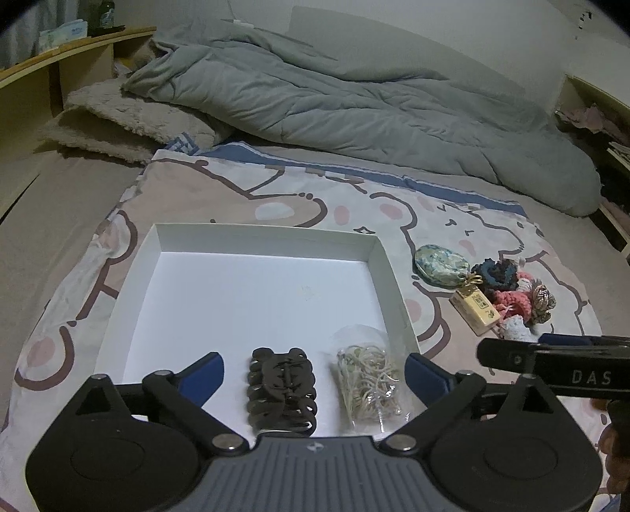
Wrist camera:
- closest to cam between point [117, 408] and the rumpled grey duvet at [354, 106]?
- point [117, 408]
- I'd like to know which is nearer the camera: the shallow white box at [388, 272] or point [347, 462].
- point [347, 462]
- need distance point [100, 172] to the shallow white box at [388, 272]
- 62.0 centimeters
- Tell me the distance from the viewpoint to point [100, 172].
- 48.1 centimeters
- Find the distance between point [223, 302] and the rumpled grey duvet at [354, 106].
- 66.0 centimeters
